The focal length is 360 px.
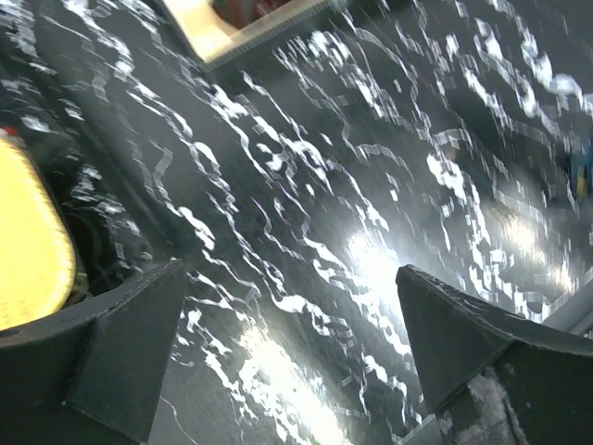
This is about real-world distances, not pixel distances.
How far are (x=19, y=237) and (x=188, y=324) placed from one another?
0.177 m

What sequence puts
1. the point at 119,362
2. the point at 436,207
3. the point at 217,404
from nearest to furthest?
the point at 119,362 → the point at 217,404 → the point at 436,207

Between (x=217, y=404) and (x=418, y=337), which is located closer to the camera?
(x=418, y=337)

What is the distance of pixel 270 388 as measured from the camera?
1.195 ft

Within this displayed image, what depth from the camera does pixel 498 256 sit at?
38.1cm

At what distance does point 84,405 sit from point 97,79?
43.0 centimetres

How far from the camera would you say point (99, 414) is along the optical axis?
0.084 metres

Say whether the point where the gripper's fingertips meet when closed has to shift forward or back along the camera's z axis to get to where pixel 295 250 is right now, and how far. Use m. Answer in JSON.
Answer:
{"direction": "forward", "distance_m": 0.233}

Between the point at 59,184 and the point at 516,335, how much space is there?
44.3 centimetres

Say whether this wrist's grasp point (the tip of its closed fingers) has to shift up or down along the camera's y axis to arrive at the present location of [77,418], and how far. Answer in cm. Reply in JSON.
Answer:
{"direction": "down", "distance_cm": 2.2}

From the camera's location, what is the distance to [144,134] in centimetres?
40.0

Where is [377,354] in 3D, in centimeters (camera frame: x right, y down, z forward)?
(8.2, 13.2, 36.8)

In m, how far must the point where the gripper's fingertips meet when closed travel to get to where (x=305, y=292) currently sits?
0.233

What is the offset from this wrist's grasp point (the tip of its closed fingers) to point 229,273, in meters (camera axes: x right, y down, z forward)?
(-0.070, 0.030, 0.230)

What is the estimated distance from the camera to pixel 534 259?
38.1 centimetres

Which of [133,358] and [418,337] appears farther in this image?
[418,337]

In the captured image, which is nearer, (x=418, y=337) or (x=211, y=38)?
(x=418, y=337)

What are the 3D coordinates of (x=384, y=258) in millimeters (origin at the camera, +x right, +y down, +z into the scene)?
(92, 34, 381)

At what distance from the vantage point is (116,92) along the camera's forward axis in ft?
1.333

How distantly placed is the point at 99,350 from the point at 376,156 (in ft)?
1.165

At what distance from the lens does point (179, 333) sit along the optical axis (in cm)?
37.2

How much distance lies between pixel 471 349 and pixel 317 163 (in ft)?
1.057

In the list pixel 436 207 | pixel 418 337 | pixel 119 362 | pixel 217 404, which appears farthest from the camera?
pixel 436 207

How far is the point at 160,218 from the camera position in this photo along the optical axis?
38.7 cm

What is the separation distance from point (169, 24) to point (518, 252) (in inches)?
18.41

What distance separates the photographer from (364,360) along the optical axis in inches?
14.48

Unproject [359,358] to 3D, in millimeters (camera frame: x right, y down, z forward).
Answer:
(63, 135, 368)
